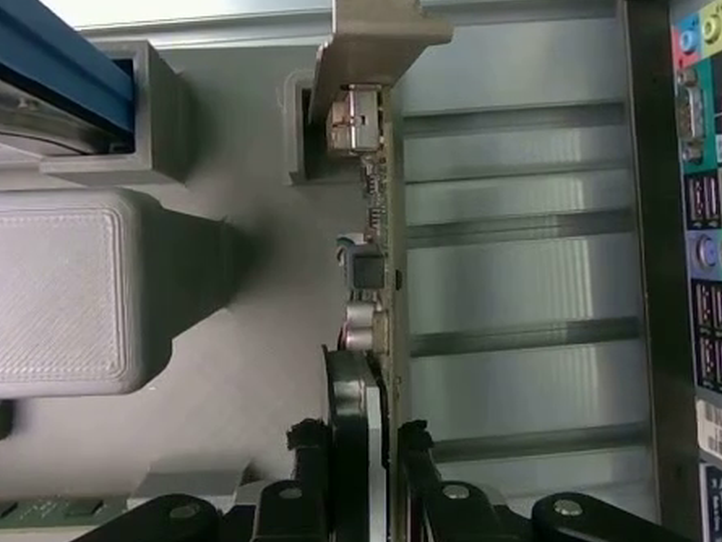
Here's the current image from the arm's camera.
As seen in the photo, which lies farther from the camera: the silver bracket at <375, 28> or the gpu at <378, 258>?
the gpu
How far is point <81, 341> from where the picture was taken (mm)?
84 millimeters
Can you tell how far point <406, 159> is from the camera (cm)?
23.3 centimeters
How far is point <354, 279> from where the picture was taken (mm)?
156 millimeters
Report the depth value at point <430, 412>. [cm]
23.8 centimeters
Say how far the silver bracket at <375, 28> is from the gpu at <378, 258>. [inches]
2.2 inches
